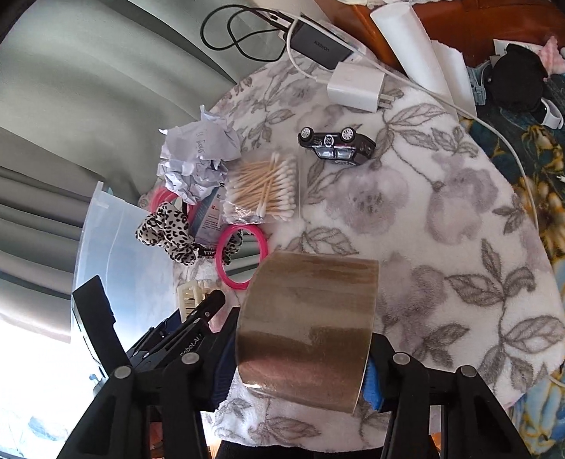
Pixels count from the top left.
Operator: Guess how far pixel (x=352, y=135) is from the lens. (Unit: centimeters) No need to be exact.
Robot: 18 cm.
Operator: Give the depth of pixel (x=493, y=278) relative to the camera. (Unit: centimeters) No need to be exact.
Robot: 11 cm.
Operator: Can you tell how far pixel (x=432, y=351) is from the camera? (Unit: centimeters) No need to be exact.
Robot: 12 cm.
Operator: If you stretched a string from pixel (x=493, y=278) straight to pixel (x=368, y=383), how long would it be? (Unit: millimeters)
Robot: 115 mm.
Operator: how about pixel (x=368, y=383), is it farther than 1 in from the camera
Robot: Yep.
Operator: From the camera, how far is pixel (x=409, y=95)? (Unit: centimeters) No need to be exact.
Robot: 18 cm.
